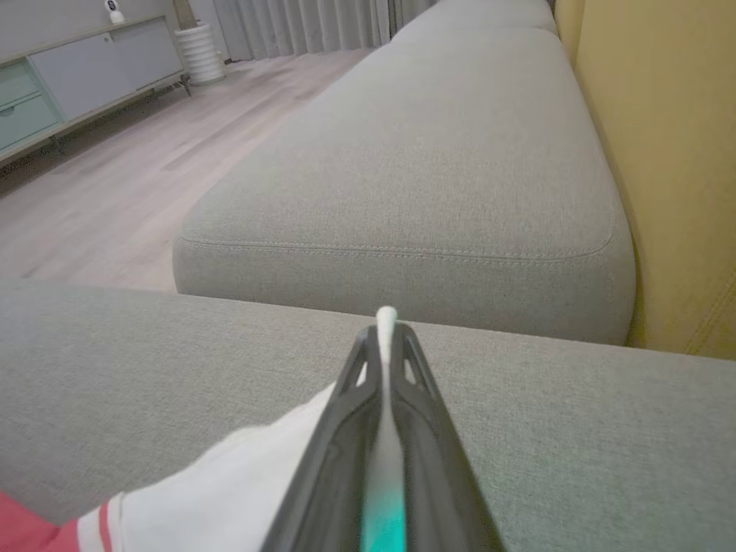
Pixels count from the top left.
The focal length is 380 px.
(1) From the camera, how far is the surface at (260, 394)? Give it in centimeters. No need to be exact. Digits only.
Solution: 22
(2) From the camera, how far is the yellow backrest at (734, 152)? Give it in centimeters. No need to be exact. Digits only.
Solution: 25
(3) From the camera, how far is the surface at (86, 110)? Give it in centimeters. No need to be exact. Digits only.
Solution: 211
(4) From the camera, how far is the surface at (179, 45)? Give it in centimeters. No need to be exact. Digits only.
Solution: 269
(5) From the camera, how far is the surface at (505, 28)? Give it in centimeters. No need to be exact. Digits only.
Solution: 109
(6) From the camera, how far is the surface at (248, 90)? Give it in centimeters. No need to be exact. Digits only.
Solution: 265
